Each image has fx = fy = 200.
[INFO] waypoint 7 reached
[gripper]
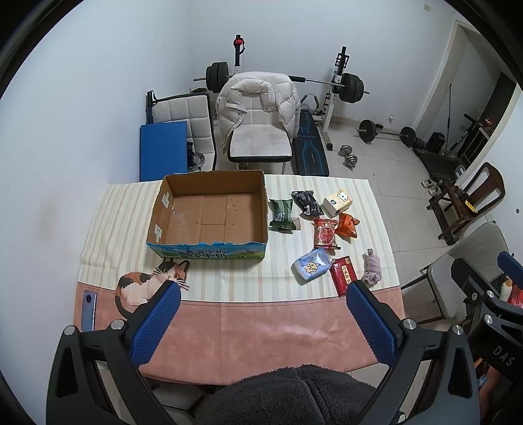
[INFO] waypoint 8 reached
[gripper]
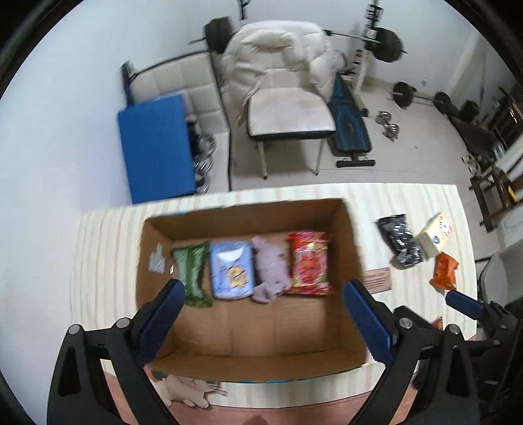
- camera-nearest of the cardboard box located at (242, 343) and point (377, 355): point (377, 355)
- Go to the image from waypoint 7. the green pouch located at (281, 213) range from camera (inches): 24.5
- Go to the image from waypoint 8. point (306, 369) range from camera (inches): 8.9
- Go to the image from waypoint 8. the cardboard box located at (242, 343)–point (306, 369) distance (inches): 5.4
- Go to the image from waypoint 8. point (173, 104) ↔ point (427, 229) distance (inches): 37.4
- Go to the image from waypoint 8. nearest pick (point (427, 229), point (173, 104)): point (427, 229)
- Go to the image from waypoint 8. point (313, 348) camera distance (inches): 11.9
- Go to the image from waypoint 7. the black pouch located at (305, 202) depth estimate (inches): 25.8
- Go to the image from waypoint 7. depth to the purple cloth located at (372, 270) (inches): 20.2
